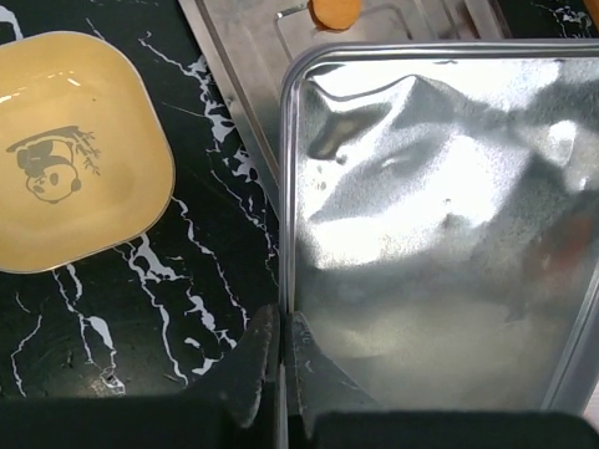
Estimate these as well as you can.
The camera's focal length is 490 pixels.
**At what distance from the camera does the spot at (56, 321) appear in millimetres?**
Around 331 mm.

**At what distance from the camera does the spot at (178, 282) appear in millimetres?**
Around 354 mm.

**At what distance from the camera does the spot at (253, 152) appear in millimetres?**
Around 368 mm.

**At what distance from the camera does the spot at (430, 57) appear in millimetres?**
Around 123 mm.

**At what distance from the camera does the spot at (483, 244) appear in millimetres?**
Around 151 mm.

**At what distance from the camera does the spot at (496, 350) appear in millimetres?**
Around 172 mm.

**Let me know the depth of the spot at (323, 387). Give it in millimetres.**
Around 82 mm.

